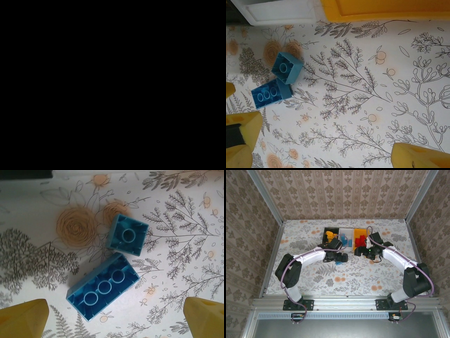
What advance is still needed to bring the fingertips level with the white bin at (279, 10)? I need it in m.
Answer:
0.132 m
Which way is the white bin at (279, 10) from the fingertips, left or right, and how far? I need it in m.
Answer:
left: 0.046 m
